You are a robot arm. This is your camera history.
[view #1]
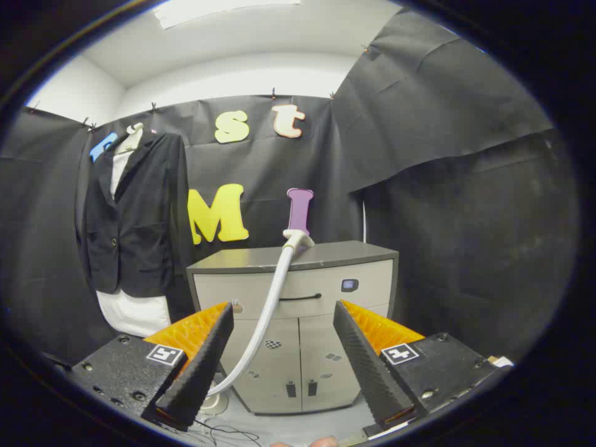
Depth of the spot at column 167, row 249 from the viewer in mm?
It's roughly 488mm from the lens.

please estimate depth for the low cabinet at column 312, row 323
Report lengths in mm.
Depth: 457mm.

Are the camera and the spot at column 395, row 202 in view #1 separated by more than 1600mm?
No.

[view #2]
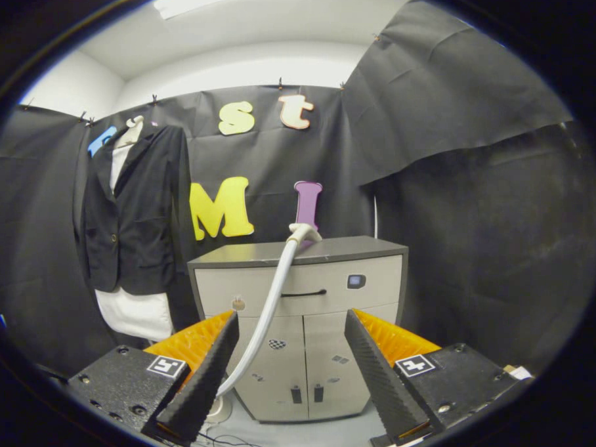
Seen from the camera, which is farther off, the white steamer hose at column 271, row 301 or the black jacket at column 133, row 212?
It's the black jacket.

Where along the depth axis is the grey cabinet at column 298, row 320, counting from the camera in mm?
That's 466mm.

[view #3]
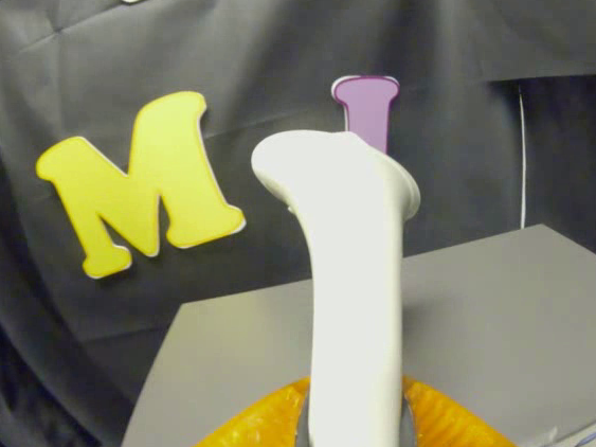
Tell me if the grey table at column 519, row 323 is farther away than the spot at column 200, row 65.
No.

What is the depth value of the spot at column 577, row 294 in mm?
246mm, roughly.

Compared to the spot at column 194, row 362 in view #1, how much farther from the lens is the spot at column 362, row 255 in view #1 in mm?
Depth difference is 422mm.

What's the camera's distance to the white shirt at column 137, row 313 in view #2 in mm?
It's roughly 441mm from the lens.

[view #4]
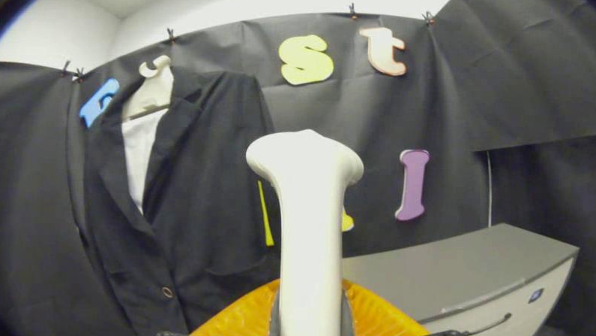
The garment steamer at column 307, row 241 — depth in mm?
The depth is 129mm.

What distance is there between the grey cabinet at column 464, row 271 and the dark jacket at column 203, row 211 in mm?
It comes to 486mm.

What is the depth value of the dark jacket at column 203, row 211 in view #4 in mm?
The dark jacket at column 203, row 211 in view #4 sits about 337mm away.

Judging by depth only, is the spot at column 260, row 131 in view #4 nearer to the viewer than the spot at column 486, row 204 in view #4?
Yes.

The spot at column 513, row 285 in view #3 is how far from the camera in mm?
Roughly 296mm from the viewpoint.

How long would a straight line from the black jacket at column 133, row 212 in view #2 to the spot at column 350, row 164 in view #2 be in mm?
They're about 978mm apart.

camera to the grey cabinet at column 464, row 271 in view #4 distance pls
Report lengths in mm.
Somewhere near 337mm.

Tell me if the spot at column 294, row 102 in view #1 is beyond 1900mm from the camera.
No.

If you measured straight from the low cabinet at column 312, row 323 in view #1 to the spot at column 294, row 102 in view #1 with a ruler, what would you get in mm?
I'd say 1294mm.

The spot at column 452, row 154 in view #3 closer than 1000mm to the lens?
Yes.

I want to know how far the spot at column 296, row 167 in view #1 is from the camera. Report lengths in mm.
Its depth is about 1026mm.

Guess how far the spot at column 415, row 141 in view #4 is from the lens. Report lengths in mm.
It's about 808mm away.

